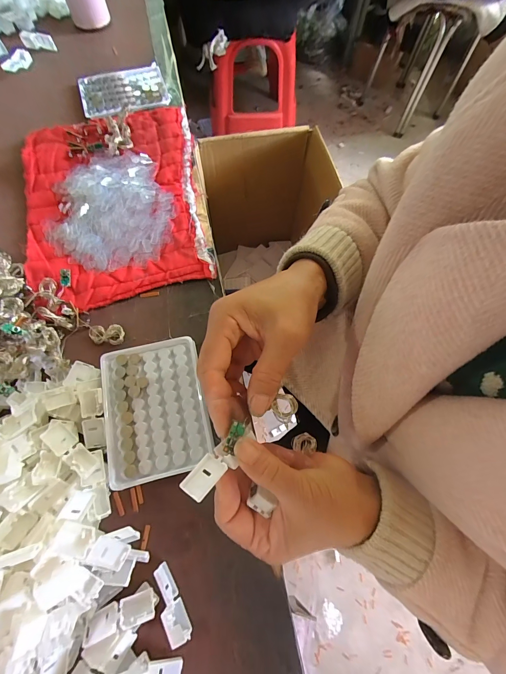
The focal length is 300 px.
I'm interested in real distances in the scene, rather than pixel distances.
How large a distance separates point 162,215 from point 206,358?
10.60 inches

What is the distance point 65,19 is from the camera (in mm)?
569

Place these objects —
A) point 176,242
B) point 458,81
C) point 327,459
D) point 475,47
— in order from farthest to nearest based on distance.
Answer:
point 458,81
point 475,47
point 176,242
point 327,459

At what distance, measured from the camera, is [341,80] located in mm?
1618

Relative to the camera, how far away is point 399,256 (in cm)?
21.5

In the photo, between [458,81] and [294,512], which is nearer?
[294,512]

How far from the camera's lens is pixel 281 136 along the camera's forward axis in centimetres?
77.3

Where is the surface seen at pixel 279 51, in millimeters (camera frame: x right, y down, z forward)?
(96, -1040, 1097)

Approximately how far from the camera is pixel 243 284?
1.08 metres

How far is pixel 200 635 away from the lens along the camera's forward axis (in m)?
0.25

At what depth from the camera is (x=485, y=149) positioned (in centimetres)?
16.7

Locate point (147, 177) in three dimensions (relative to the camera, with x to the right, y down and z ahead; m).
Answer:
(-0.143, -0.218, 0.412)

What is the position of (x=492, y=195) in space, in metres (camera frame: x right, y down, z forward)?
(0.140, -0.082, 0.176)

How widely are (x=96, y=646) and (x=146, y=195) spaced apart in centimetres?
45.7

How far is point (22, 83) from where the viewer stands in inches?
19.50

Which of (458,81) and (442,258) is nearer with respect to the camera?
(442,258)

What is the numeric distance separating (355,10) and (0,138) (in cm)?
197.1

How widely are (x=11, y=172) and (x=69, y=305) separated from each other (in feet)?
0.82

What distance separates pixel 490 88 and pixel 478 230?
83 mm

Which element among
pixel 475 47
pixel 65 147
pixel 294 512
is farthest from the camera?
pixel 475 47

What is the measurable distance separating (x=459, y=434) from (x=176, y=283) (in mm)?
311

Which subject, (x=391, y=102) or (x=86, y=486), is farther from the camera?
(x=391, y=102)

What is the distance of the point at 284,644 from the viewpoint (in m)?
0.26
